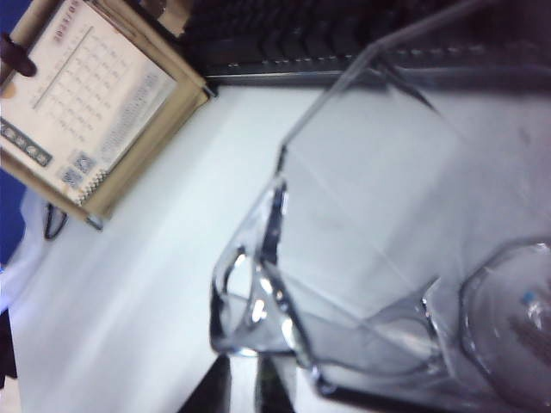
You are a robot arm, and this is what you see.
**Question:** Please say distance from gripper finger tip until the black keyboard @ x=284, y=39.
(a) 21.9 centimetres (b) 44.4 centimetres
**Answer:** (a)

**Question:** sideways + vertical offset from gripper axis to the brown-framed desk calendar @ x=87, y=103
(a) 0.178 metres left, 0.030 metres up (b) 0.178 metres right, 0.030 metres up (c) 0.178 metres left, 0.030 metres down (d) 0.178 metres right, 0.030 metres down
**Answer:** (c)

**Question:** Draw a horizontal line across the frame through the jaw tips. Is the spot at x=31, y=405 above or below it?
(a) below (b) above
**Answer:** (a)

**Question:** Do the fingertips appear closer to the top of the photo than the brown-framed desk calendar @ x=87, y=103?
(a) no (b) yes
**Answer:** (a)

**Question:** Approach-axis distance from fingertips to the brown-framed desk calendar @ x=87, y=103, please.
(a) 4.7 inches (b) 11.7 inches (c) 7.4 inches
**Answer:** (b)

